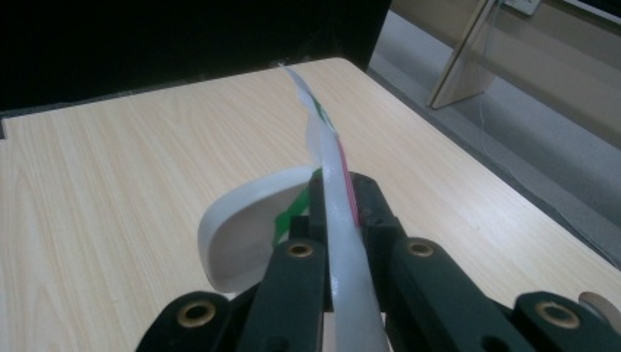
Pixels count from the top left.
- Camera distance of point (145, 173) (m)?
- Around 0.36m.
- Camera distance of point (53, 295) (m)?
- Around 0.26m.
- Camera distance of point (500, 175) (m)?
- Around 1.52m.
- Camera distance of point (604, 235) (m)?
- Around 1.39m.
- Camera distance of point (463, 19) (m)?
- Around 1.50m.
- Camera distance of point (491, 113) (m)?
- Around 1.91m.
